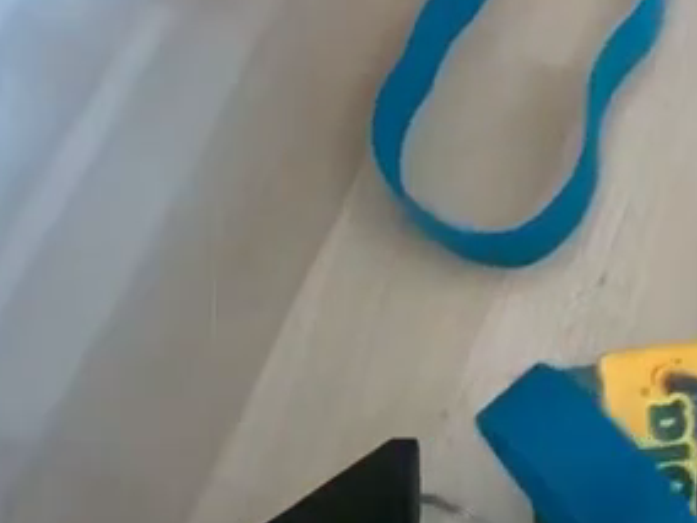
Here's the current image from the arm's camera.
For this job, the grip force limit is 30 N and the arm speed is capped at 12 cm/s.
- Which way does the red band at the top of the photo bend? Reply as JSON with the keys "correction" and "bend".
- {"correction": "The band is blue, not red", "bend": "U shape, with the curve toward the bottom of the photo"}
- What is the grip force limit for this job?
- 30 N
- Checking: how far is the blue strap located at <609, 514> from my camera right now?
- approximately 124 millimeters
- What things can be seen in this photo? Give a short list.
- Blue bands, a yellow item with dark lettering, a black pointed object, a pale wooden surface
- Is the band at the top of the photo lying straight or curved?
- Curved into a U shape
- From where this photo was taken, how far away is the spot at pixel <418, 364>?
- approximately 178 millimeters
